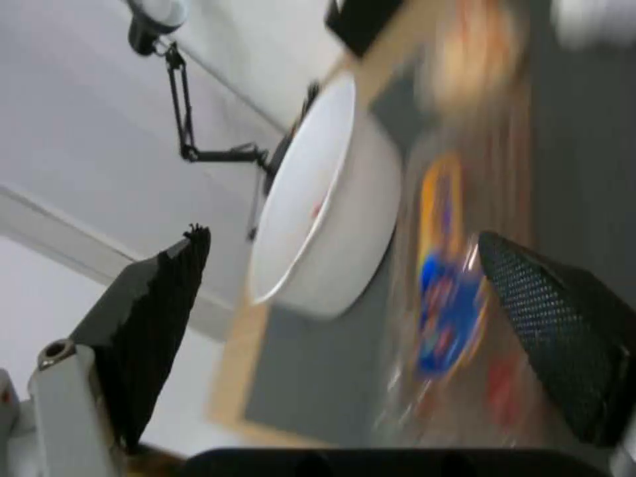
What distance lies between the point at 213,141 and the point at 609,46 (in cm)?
106.8

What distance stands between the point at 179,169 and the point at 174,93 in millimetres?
338

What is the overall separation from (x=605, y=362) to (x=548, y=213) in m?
0.183

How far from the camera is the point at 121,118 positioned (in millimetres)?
1024

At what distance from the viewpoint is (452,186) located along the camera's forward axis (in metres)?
0.266

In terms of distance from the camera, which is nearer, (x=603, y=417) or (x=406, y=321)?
(x=603, y=417)

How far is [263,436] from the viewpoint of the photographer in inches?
17.41

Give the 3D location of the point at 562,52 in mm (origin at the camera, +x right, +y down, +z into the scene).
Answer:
(188, -108, 249)

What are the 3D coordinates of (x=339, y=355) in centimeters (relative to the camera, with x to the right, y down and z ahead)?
(2.2, 10.1, 37.0)

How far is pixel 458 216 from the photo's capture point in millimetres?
252

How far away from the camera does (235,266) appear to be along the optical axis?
3.675 ft

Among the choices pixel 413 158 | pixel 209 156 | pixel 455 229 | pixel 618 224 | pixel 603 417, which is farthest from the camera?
pixel 209 156

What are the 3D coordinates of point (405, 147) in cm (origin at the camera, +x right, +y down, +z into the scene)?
(10.4, -8.3, 39.3)

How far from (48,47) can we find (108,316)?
1.170m

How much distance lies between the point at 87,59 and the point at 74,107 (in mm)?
121

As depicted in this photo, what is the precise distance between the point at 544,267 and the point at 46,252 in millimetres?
1174

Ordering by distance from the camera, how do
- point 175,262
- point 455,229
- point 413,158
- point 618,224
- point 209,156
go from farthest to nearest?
point 209,156 > point 413,158 > point 455,229 > point 618,224 > point 175,262

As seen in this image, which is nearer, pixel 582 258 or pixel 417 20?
pixel 582 258

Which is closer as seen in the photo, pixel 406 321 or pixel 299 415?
pixel 406 321

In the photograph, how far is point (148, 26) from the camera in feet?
2.204

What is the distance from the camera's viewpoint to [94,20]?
89.3 centimetres

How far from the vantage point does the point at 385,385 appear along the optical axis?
11.45 inches

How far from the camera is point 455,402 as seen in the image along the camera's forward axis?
0.678 feet
